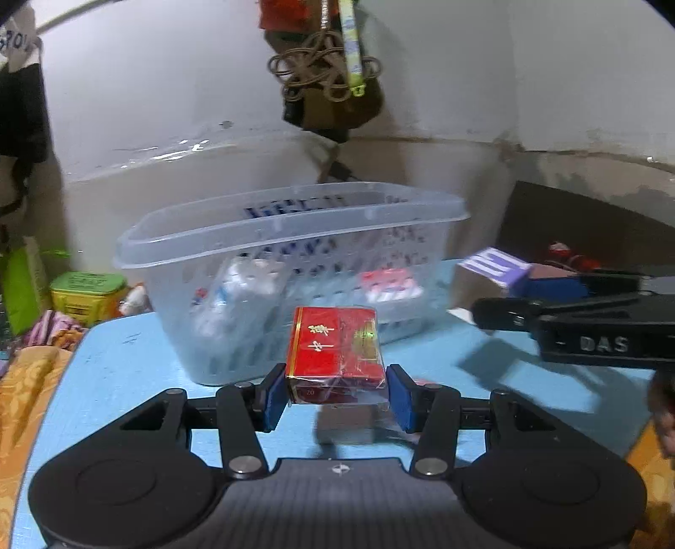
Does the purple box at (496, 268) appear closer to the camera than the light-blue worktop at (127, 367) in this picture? Yes
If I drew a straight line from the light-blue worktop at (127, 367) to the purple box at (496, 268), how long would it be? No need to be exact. 0.32 m
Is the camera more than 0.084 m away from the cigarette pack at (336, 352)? Yes
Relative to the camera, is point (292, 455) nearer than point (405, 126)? Yes
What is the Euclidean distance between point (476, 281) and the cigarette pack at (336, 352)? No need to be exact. 0.09 m
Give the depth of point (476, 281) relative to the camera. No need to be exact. 0.17 m
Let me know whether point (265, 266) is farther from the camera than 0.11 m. Yes
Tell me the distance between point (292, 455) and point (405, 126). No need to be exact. 1.11 m
